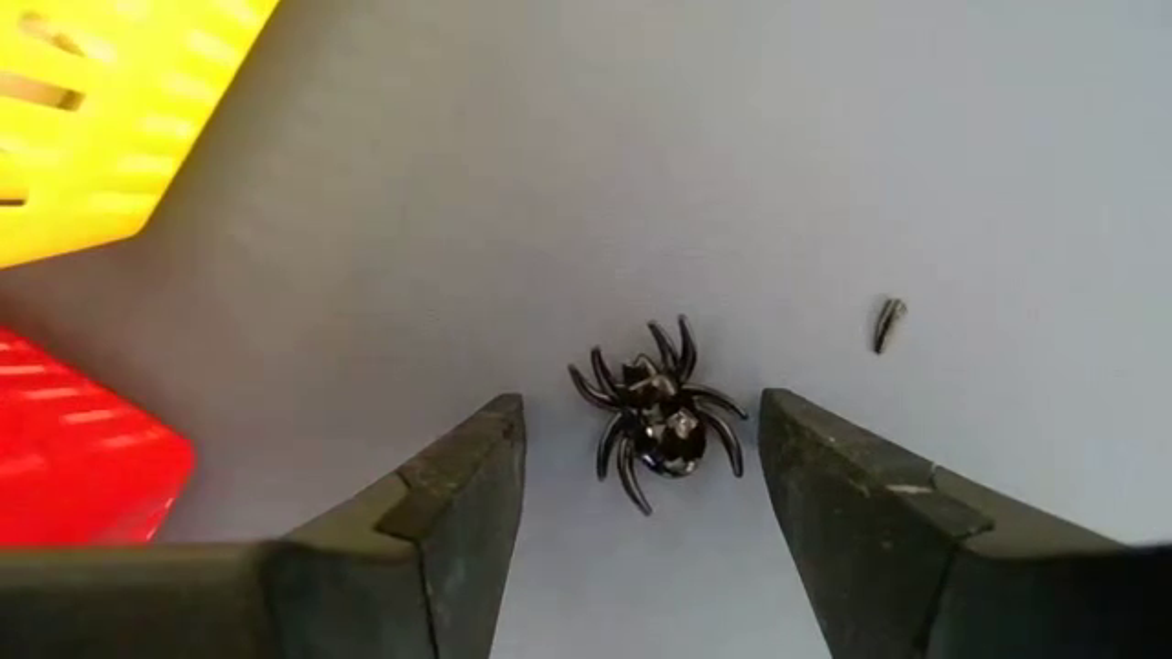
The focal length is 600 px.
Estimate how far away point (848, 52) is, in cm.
9.9
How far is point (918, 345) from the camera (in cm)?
10.3
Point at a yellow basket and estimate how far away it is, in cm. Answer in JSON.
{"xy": [119, 66], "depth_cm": 7.5}
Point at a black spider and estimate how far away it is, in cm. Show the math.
Position in the image: (661, 421)
Edge pixels: (600, 438), (717, 390)
Size in the image = √((717 − 600)² + (438 − 390)²) = 126 px
Physical size ≈ 2.2 cm
Distance from the camera = focal length × physical size ÷ size in the image = 600 × 2.2 ÷ 126 = 10.5 cm
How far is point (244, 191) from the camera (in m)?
0.102
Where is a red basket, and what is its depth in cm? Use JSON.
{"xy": [96, 464], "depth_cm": 8.8}
